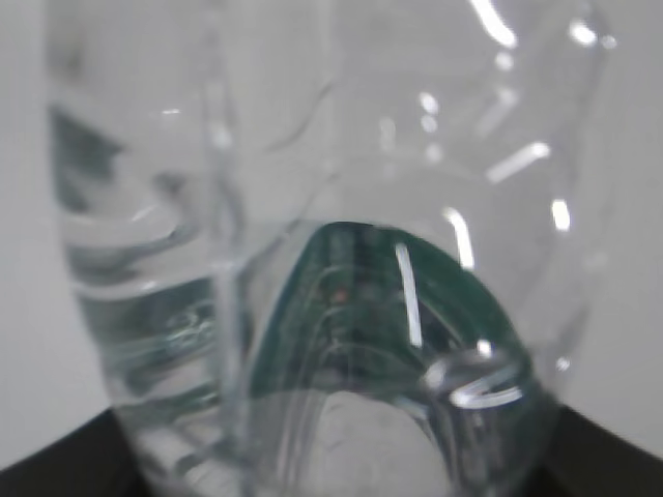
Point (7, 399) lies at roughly 12 in from the camera.
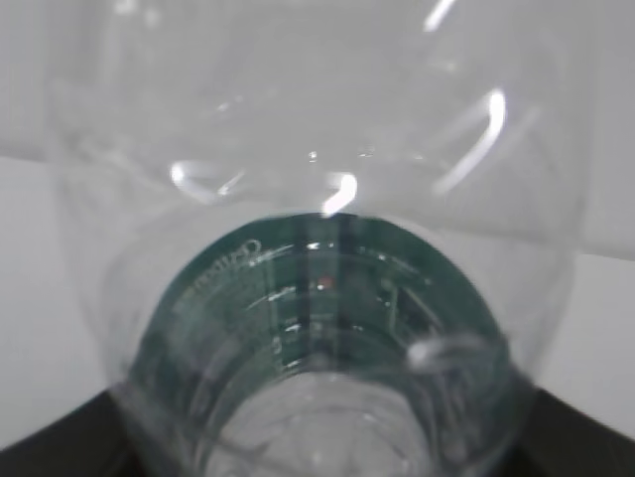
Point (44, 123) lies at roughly 16 in from the camera.
